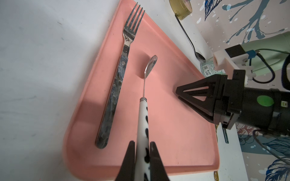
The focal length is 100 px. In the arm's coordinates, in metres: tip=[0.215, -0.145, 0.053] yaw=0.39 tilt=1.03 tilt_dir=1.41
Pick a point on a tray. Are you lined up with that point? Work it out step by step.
Tray: pixel (172, 125)
Spot straight below the gripper: (120, 141)
Error right in the picture ~ 0.114 m
Error up in the picture ~ 0.018 m
Picture right, in the arm's axes = (cos(yaw), sin(yaw)) = (cos(0.39), sin(0.39)) = (0.925, 0.380)
Picture up, in the arm's axes = (-sin(yaw), cos(yaw)) = (-0.380, 0.925)
Move = error right * picture right + error up * picture up = 0.114 * (0.925, 0.380) + 0.018 * (-0.380, 0.925) = (0.099, 0.060) m
Goal = tip + move = (0.215, -0.145) + (0.099, 0.060) = (0.314, -0.085) m
Distance to move = sqrt(0.099**2 + 0.060**2) = 0.116 m
Lined up (within 0.02 m)? 0.116 >= 0.02, so no
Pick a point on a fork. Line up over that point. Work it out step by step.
Fork: pixel (116, 87)
Spot straight below the gripper: (120, 141)
Error right in the picture ~ -0.015 m
Error up in the picture ~ 0.060 m
Picture right, in the arm's axes = (cos(yaw), sin(yaw)) = (cos(0.39), sin(0.39)) = (0.925, 0.380)
Picture up, in the arm's axes = (-sin(yaw), cos(yaw)) = (-0.380, 0.925)
Move = error right * picture right + error up * picture up = -0.015 * (0.925, 0.380) + 0.060 * (-0.380, 0.925) = (-0.037, 0.050) m
Goal = tip + move = (0.215, -0.145) + (-0.037, 0.050) = (0.178, -0.095) m
Distance to move = sqrt((-0.037)**2 + 0.050**2) = 0.062 m
Lined up before the move (within 0.02 m)? 0.062 >= 0.02, so no
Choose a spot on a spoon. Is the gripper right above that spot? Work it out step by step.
Spoon: pixel (150, 65)
Spot straight below the gripper: (120, 141)
Error right in the picture ~ 0.042 m
Error up in the picture ~ 0.109 m
Picture right, in the arm's axes = (cos(yaw), sin(yaw)) = (cos(0.39), sin(0.39)) = (0.925, 0.380)
Picture up, in the arm's axes = (-sin(yaw), cos(yaw)) = (-0.380, 0.925)
Move = error right * picture right + error up * picture up = 0.042 * (0.925, 0.380) + 0.109 * (-0.380, 0.925) = (-0.003, 0.117) m
Goal = tip + move = (0.215, -0.145) + (-0.003, 0.117) = (0.212, -0.028) m
Distance to move = sqrt((-0.003)**2 + 0.117**2) = 0.117 m
Lined up (within 0.02 m)? 0.117 >= 0.02, so no
